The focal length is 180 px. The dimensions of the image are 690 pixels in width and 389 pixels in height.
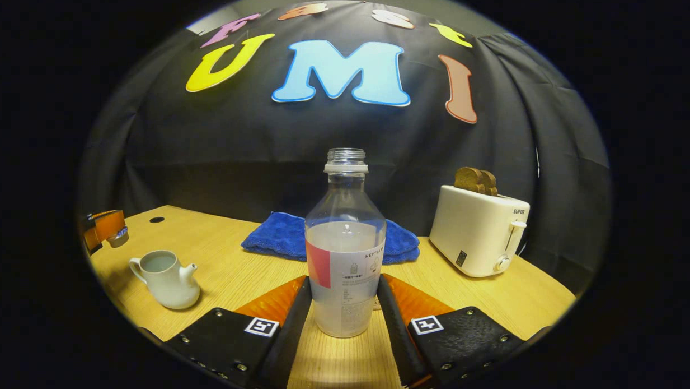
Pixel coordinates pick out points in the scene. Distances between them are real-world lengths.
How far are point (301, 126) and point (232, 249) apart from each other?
0.346m

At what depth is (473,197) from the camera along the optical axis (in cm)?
25.2

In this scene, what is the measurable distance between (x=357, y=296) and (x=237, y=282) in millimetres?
198

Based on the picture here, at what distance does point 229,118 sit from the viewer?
14.64 inches

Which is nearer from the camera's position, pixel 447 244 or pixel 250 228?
pixel 447 244

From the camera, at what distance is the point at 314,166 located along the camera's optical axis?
16.25 inches

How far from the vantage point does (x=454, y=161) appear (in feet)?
1.414

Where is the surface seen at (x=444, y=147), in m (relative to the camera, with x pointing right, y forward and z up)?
(0.275, 0.422, 0.150)

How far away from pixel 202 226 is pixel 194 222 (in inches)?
2.12

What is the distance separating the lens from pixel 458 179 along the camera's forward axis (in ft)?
1.112

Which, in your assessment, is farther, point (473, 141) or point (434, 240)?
point (473, 141)

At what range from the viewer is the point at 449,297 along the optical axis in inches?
7.49

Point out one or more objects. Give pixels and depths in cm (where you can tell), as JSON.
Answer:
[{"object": "white teapot", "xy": [165, 277]}, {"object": "folded blue towel", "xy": [279, 237], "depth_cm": 32.0}, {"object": "wooden table", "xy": [235, 274], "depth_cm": 21.2}, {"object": "white toaster", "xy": [479, 230], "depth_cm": 22.6}, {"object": "clear water bottle", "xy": [344, 258]}]

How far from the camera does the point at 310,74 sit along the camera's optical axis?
36.7cm

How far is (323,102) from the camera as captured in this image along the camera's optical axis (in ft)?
1.256

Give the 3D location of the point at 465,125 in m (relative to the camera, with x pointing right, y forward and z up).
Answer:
(0.373, 0.418, 0.246)

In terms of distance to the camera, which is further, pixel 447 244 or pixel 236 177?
pixel 236 177

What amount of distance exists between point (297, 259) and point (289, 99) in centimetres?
41.7
